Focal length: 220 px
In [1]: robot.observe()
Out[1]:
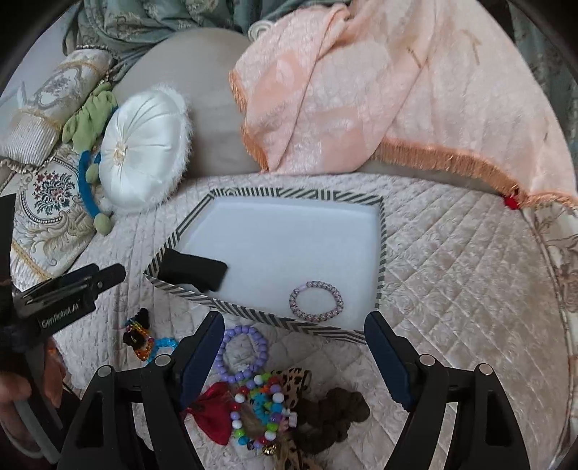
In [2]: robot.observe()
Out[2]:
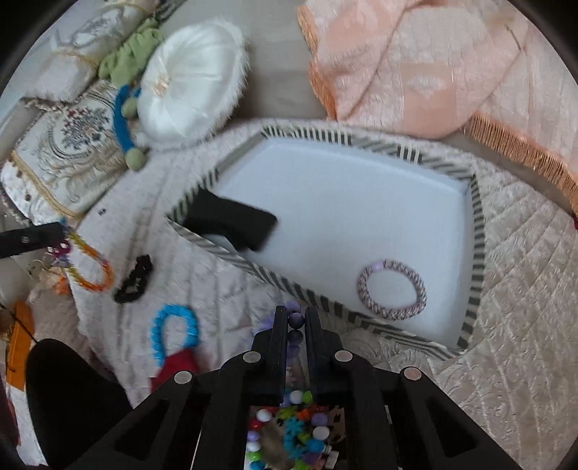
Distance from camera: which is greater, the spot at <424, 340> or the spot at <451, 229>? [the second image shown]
The spot at <451, 229>
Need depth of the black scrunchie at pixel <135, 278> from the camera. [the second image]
About 22.4cm
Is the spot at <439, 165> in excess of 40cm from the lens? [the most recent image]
No
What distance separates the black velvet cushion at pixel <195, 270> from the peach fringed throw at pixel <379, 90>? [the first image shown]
About 44.8cm
